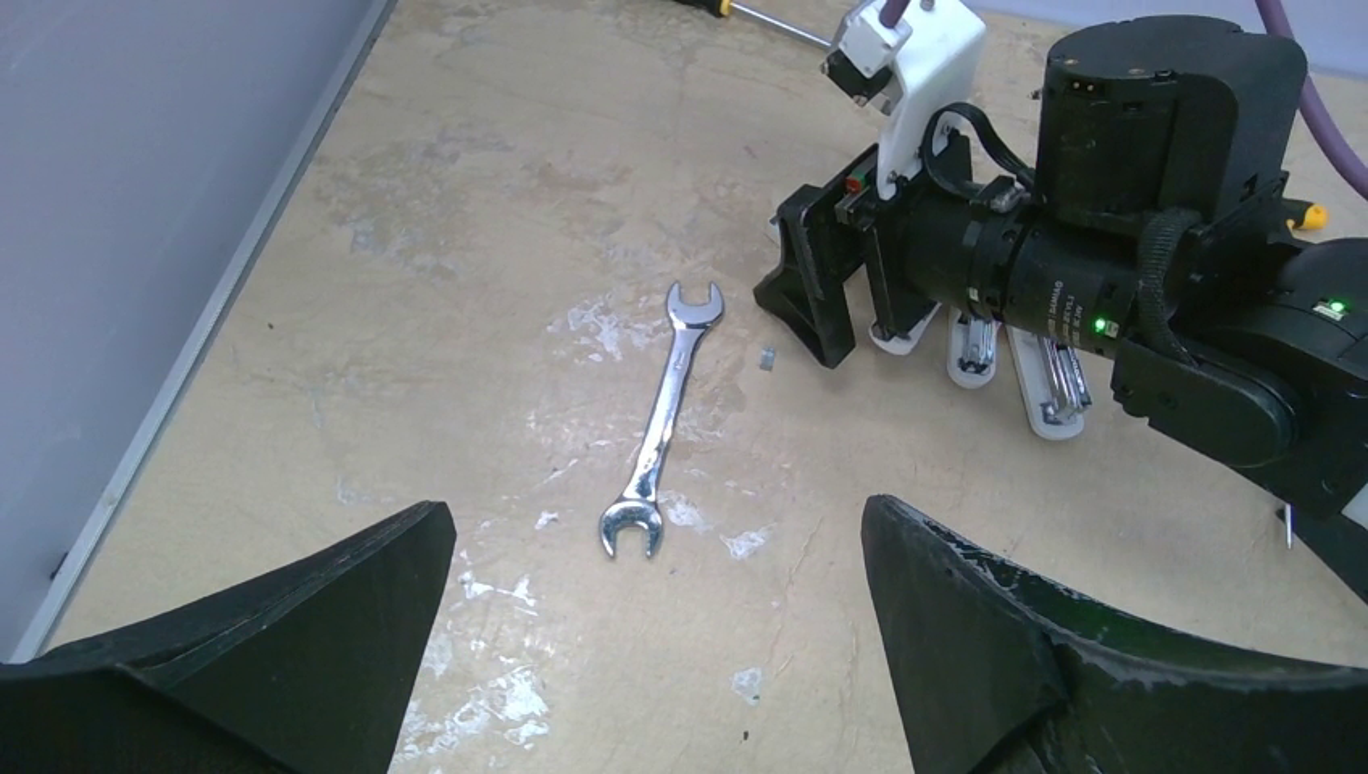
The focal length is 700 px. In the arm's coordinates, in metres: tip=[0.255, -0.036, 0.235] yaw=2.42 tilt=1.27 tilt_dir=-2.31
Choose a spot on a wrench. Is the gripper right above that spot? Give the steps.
Wrench: at (634, 511)
Spot straight below the gripper: (651, 630)
Offset right in the image ≈ -0.011 m
Offset up in the image ≈ 0.060 m
Image right, in the arm's axes = (cos(yaw), sin(yaw)) = (cos(2.42), sin(2.42)) = (-0.751, 0.661)
Image up, in the arm's axes = (-sin(yaw), cos(yaw)) = (-0.661, -0.751)
Move = offset right × image right + offset up × image up = -0.011 × (-0.751, 0.661) + 0.060 × (-0.661, -0.751) = (-0.031, -0.052) m
New position = tip + move = (0.255, -0.036) + (-0.031, -0.052) = (0.224, -0.088) m
Length of the move = √((-0.031)² + (-0.052)²) = 0.061 m
Lined up (within 0.02 m)? 0.061 ≥ 0.02, so no
